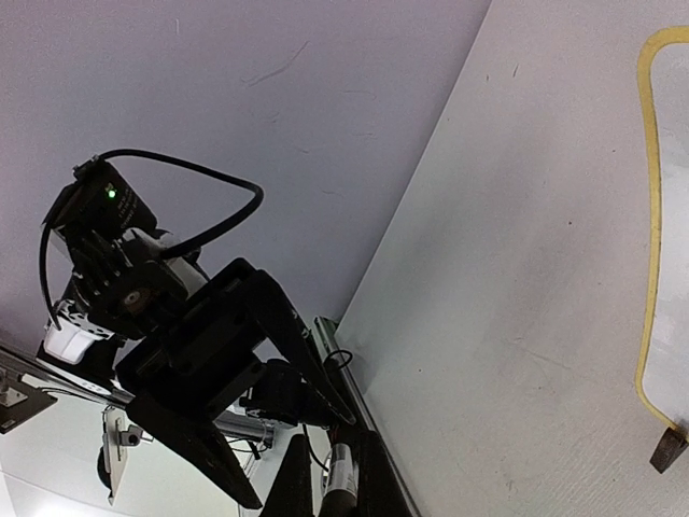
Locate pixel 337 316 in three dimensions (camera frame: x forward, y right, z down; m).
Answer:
(0.695, 0.002, 0.108)

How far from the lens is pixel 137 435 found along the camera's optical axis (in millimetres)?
708

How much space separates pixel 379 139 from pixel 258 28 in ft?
0.887

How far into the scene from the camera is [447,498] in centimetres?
30.8

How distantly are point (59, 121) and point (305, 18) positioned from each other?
43.2 centimetres

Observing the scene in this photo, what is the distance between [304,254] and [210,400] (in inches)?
17.62

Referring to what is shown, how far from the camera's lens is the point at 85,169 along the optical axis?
193mm

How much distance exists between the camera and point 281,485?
0.067 m

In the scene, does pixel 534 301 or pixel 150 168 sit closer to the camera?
pixel 534 301

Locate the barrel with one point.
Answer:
[342,481]

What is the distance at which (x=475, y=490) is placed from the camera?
283 mm

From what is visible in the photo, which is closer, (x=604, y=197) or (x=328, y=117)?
(x=604, y=197)

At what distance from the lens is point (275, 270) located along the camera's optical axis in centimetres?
63.6

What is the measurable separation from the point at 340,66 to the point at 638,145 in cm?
44.9

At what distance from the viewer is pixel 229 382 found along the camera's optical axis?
0.672ft

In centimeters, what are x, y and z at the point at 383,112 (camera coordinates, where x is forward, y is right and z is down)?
(58.3, 7.9, -24.4)

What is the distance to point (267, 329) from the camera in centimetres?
17.7

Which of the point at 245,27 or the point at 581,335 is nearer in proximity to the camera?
the point at 581,335
